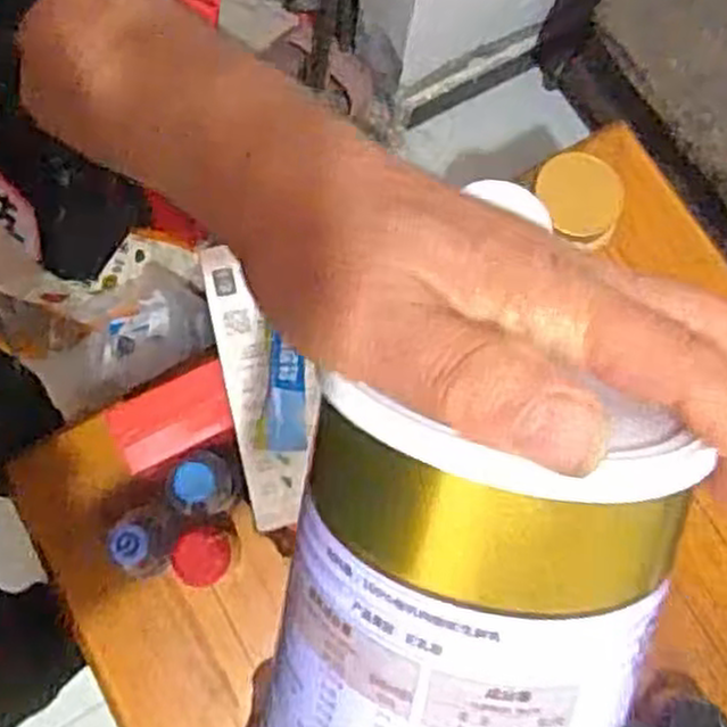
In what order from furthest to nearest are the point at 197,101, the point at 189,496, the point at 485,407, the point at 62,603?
the point at 62,603 > the point at 189,496 > the point at 197,101 > the point at 485,407

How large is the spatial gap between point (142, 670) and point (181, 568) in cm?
20.3

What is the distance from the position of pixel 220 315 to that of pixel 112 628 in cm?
35.0

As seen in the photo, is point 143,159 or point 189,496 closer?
point 143,159

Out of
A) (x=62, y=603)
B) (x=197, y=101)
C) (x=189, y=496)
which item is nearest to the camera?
(x=197, y=101)

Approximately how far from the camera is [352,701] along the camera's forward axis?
229mm

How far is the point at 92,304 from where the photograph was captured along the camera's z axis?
4.109ft

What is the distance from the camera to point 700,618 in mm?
940

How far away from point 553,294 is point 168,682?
2.525 ft

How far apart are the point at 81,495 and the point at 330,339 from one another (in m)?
0.76

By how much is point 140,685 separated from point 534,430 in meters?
0.79

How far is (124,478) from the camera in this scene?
90.4cm

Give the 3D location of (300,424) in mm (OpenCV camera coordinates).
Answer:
(-54, 49, 733)

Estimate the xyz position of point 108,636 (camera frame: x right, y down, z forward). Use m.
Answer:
(-0.254, 0.266, 0.879)

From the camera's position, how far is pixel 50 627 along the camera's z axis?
87.1 centimetres

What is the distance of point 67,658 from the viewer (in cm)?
90.6

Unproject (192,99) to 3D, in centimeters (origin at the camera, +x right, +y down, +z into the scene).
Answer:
(-4.8, -7.3, 22.9)

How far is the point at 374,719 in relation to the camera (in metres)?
0.23

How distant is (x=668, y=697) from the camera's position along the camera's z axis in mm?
901

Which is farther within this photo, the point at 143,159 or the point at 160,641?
the point at 160,641

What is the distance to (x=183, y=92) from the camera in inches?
9.01

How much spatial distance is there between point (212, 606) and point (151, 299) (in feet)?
1.58
